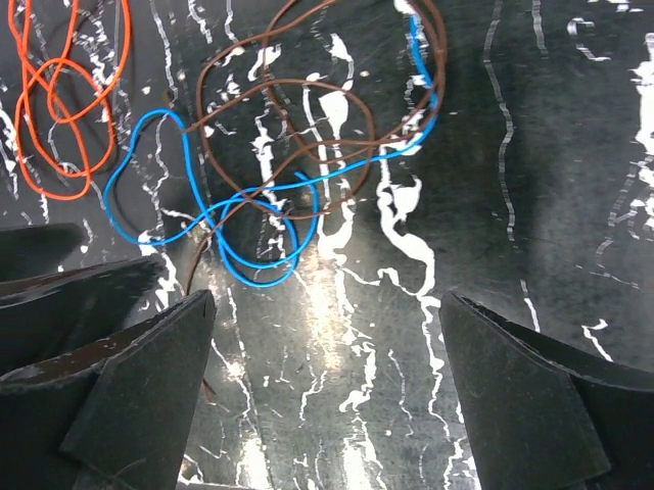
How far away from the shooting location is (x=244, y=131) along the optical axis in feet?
0.766

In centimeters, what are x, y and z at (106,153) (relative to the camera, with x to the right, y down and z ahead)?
(-14.6, -6.3, 25.9)

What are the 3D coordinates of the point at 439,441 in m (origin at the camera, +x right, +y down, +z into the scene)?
(0.067, 0.119, 0.245)

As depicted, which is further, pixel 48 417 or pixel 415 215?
pixel 415 215

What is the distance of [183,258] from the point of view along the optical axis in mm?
266

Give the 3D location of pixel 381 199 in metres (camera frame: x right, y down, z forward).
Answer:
(0.028, -0.027, 0.220)

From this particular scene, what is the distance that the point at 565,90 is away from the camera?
0.605 ft

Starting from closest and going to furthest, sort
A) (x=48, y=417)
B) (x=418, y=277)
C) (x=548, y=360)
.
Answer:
(x=48, y=417) → (x=548, y=360) → (x=418, y=277)

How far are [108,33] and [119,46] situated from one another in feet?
0.034

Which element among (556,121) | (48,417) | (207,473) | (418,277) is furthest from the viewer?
(207,473)

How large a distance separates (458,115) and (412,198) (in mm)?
47

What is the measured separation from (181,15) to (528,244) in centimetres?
23.1

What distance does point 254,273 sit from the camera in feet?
0.831

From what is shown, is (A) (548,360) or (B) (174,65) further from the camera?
(B) (174,65)

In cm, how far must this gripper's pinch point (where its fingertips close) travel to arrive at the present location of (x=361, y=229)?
8.6

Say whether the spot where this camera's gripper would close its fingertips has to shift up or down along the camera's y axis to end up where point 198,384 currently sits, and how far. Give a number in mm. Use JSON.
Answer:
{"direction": "down", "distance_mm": 25}

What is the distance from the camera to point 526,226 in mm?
203

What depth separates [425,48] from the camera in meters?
0.197

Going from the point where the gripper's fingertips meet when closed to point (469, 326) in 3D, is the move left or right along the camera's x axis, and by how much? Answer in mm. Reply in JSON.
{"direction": "right", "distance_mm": 43}

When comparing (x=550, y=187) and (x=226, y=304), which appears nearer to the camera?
(x=550, y=187)

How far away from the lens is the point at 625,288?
7.74 inches

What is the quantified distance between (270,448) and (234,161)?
0.200 meters

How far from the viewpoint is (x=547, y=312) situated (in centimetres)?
21.0

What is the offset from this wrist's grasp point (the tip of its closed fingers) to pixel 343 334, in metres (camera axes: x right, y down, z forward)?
(0.010, 0.033, 0.097)

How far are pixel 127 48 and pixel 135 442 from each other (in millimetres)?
239

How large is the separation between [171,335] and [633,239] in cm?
20.8

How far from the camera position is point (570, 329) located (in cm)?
20.8
